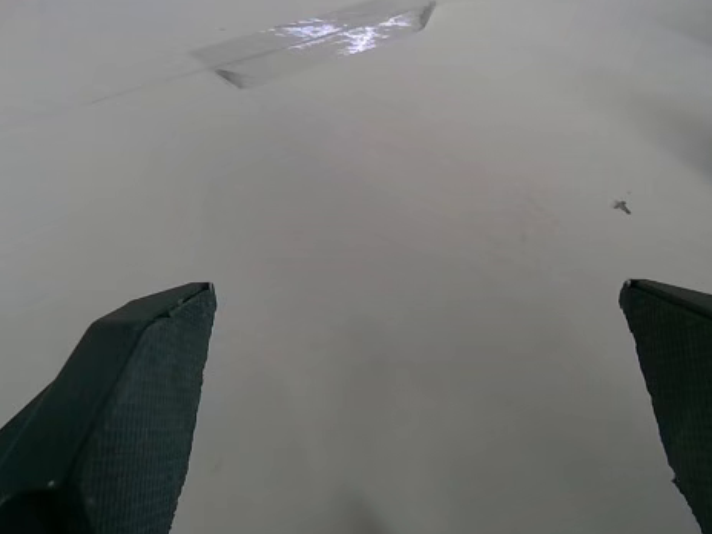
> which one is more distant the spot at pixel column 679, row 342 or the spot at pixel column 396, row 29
Of the spot at pixel column 679, row 342 and the spot at pixel column 396, row 29, the one with the larger depth is the spot at pixel column 396, row 29.
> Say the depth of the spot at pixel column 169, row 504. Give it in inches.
The spot at pixel column 169, row 504 is at a depth of 3.1 inches.
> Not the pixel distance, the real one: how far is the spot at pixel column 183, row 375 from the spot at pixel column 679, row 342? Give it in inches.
Going straight from the spot at pixel column 183, row 375 to the spot at pixel column 679, row 342 covers 2.8 inches.
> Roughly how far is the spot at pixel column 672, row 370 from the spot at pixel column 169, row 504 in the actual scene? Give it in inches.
The spot at pixel column 672, row 370 and the spot at pixel column 169, row 504 sit about 2.8 inches from each other.
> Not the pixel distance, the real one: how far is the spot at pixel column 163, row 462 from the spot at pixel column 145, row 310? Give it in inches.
The vector from the spot at pixel column 163, row 462 to the spot at pixel column 145, row 310 has a length of 0.8 inches.
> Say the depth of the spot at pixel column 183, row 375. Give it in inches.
The spot at pixel column 183, row 375 has a depth from the camera of 3.4 inches.
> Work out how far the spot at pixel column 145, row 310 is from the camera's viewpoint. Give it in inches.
The distance between the lens and the spot at pixel column 145, row 310 is 3.3 inches.
